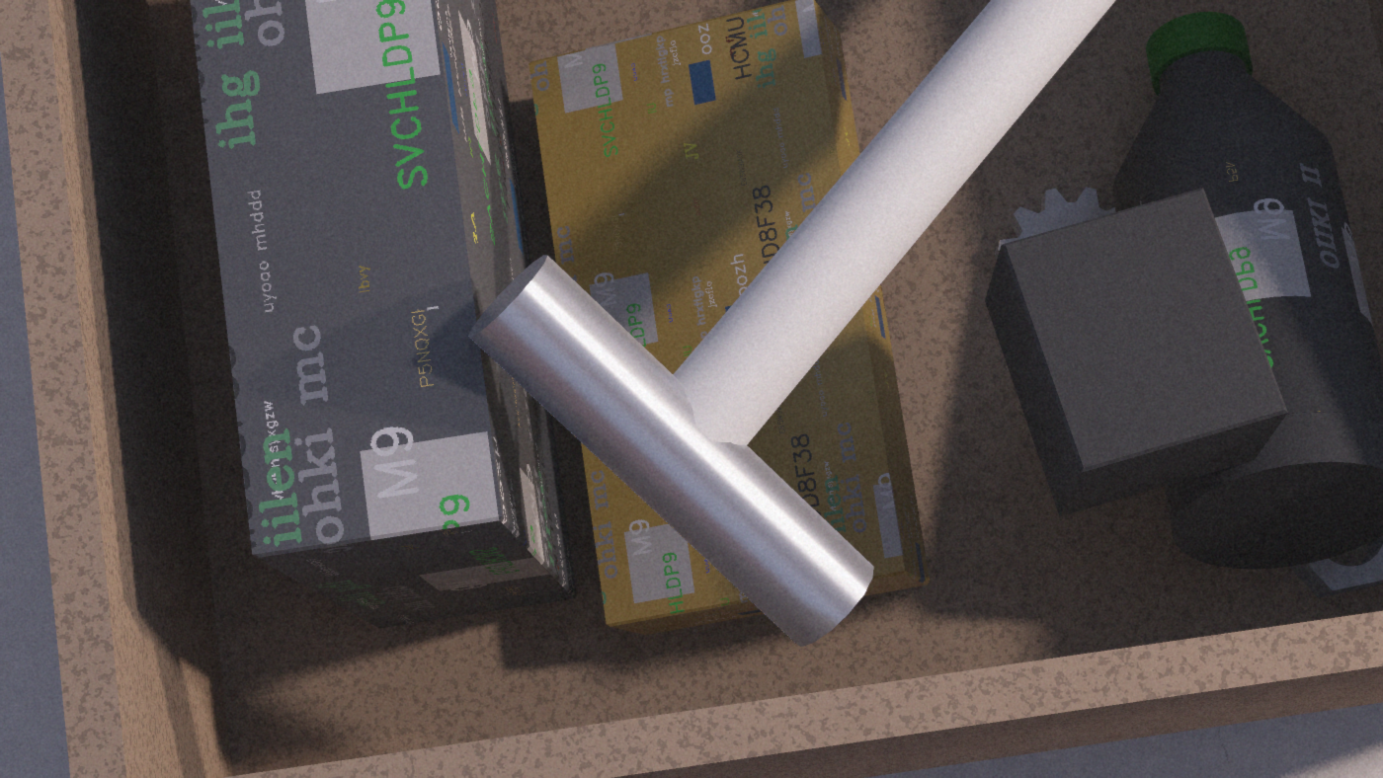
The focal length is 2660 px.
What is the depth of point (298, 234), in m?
0.640
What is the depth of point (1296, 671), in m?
0.618
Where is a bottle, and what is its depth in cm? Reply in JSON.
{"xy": [1287, 297], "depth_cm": 72.3}
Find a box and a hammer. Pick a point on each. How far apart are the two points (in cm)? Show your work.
Box: at (1132, 351), depth ≈ 66.5 cm
Hammer: at (777, 329), depth ≈ 63.5 cm
Difference across the image ≈ 9.0 cm
Depth difference = 66.5 − 63.5 = 3.0 cm
Distance = √(difference across the image² + depth difference²) = √(9.0² + 3.0²) = 9.5 cm
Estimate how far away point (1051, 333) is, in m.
0.666
